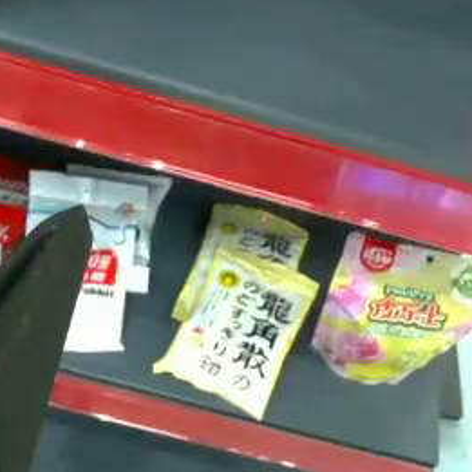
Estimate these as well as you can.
Depth estimate for the yellow packet at (232, 340), please. Measure in centimetres. Roughly is fine. Approx. 69 cm.
Any idea how wide the yellow packet at (232, 340) is, in centimetres? Roughly is fine. Approx. 12 cm.
